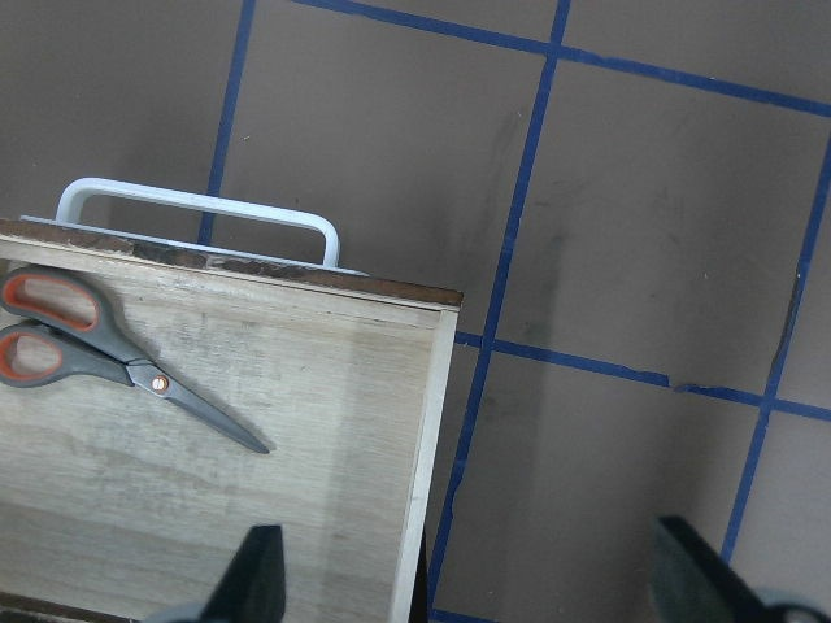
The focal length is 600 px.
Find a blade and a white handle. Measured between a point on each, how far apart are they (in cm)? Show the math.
Blade: pixel (146, 375), depth ≈ 37.7 cm
White handle: pixel (82, 188), depth ≈ 35.1 cm
Gap in the image plane ≈ 11.5 cm
Depth gap = 37.7 - 35.1 = 2.6 cm
Distance = √(gap in the image plane² + depth gap²) = √(11.5² + 2.6²) = 11.8 cm
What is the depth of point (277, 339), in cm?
38.8
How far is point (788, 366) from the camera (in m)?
0.493
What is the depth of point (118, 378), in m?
0.375
